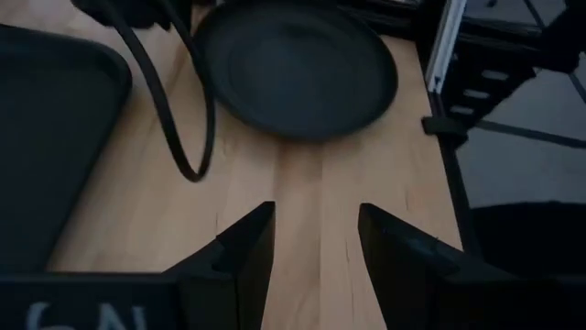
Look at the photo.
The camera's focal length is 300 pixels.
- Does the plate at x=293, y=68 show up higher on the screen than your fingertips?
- yes
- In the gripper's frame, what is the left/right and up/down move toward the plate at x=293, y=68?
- left: 0.5 in / up: 1.8 in
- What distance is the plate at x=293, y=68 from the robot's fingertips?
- approx 12.1 in
